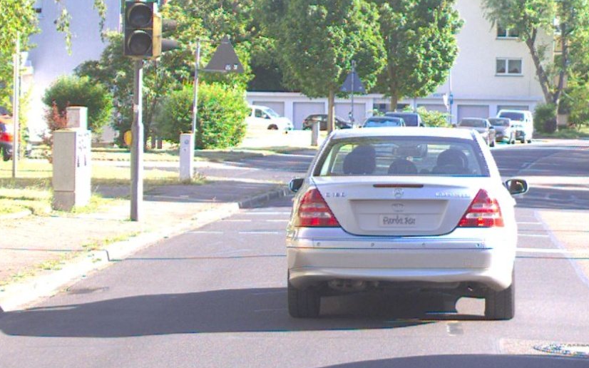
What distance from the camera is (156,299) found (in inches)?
818

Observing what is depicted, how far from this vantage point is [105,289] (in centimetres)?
2189

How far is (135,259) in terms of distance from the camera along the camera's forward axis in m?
25.7

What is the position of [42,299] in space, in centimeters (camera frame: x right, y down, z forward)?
(-212, 97, 2072)

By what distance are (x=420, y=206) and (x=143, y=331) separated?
2378 millimetres

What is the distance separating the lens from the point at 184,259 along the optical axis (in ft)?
84.4

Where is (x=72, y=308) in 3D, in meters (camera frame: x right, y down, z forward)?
(-1.80, 1.00, 19.91)

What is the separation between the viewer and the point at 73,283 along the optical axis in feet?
73.1

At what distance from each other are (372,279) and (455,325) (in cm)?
84

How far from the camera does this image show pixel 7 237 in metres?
27.1

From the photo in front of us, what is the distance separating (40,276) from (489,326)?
5.74 m

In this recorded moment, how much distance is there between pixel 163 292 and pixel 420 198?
5259 millimetres

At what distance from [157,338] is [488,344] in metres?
2.36

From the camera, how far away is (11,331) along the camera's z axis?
17.7m

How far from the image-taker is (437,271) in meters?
16.7

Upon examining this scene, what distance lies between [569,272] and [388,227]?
7.82 m

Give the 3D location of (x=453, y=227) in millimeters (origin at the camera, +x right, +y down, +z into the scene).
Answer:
(1084, 294, 16648)

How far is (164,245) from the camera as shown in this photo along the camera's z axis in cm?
2856
